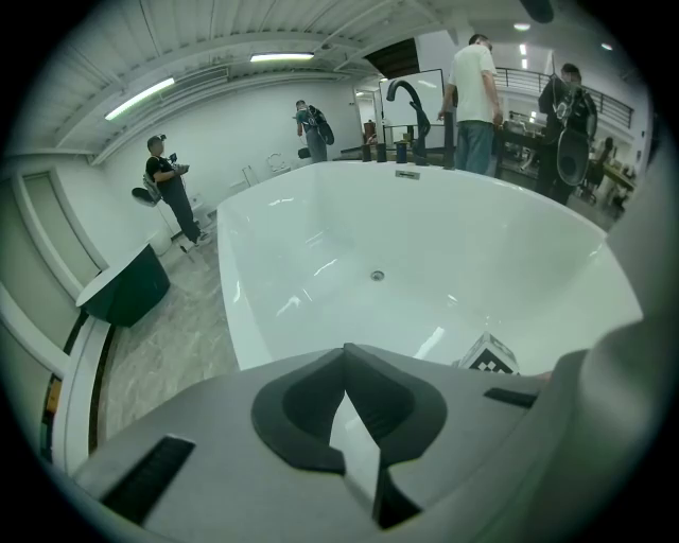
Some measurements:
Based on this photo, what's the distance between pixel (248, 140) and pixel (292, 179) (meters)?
Approximately 3.343 metres
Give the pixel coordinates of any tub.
(404, 265)
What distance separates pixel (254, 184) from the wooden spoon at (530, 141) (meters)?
No wooden spoon in this image
